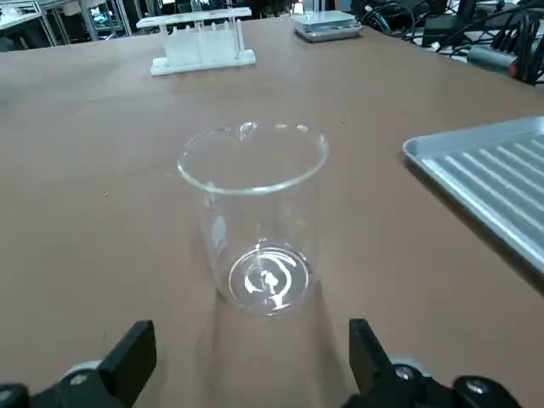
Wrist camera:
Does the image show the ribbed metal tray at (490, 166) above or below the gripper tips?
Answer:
above
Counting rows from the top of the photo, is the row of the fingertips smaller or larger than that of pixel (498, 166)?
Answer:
larger
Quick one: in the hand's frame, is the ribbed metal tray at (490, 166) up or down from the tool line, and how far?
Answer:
2.9 inches up
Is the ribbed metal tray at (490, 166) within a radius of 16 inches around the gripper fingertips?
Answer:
yes
